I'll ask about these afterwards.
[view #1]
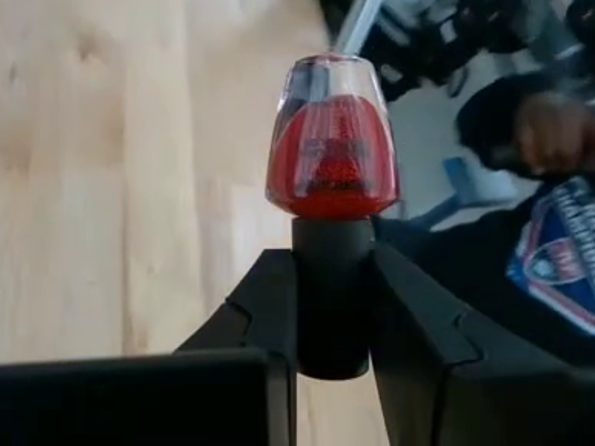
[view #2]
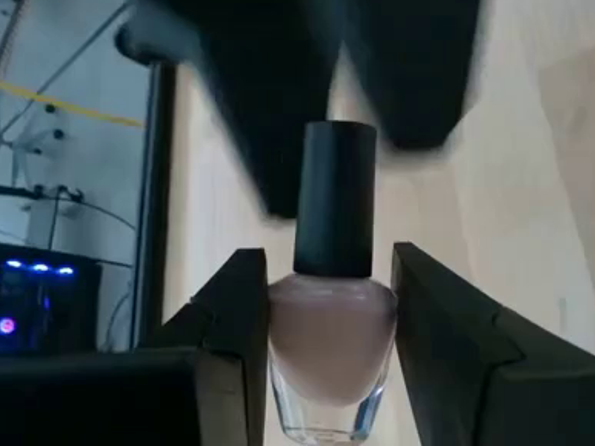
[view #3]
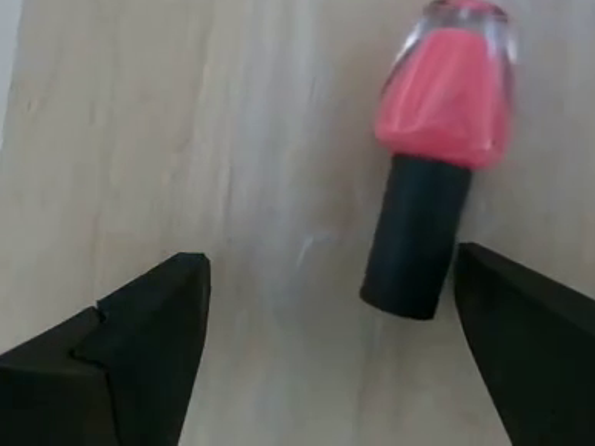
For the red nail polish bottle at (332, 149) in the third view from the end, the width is 2.3 centimeters.
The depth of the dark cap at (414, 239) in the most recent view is 9.6 centimeters.
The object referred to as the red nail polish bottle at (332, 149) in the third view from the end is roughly 3.3 centimeters long.
